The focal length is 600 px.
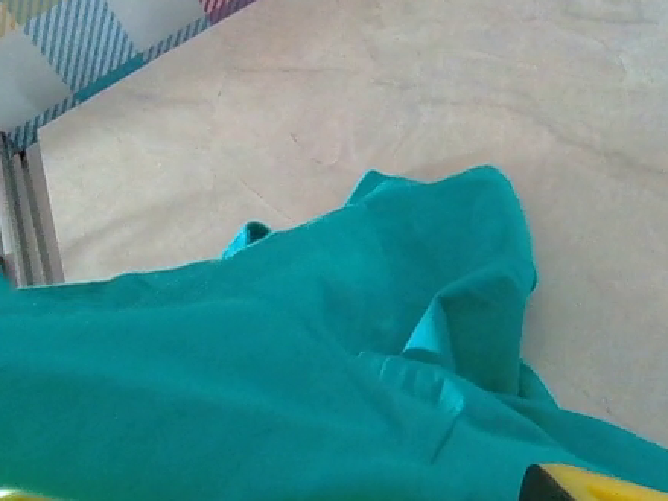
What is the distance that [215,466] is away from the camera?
7.2 centimetres

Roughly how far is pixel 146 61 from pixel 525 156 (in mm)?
465

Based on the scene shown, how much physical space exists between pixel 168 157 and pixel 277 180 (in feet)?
0.394

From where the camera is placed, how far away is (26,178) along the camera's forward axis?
578 millimetres

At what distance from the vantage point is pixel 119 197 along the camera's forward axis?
0.499m

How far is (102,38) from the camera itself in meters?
0.638

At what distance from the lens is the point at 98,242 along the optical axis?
1.546 ft

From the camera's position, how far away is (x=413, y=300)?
32.9 cm

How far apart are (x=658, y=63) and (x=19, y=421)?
44.6 centimetres

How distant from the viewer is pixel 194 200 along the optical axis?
0.466 meters

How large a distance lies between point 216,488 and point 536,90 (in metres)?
0.410

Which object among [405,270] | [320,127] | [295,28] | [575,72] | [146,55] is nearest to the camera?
[405,270]

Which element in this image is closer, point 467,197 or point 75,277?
point 467,197

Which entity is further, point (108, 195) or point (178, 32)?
point (178, 32)

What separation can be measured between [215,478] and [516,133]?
37.6cm

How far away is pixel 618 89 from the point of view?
15.87 inches

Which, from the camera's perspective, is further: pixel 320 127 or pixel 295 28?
pixel 295 28

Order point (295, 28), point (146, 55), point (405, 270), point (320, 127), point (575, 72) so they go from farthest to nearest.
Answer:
point (146, 55)
point (295, 28)
point (320, 127)
point (575, 72)
point (405, 270)

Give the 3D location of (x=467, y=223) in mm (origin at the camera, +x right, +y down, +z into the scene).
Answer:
(75, -15, 341)

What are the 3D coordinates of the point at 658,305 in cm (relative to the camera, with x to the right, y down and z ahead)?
(16.4, 2.8, 30.6)

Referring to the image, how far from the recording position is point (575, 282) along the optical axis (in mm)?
327

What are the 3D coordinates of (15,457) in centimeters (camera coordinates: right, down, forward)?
(-3.5, 2.3, 6.3)

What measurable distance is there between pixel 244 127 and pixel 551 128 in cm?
24.3
